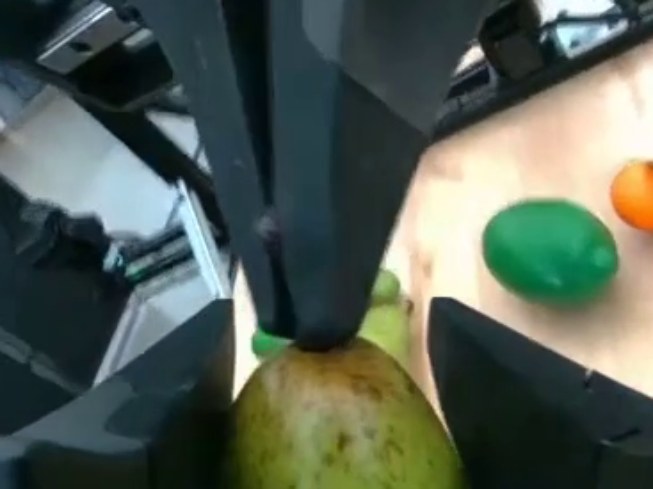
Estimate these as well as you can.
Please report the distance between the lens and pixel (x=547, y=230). 36.1 cm
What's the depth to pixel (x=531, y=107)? 52.8 cm
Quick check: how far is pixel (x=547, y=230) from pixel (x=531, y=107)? 20.8 cm
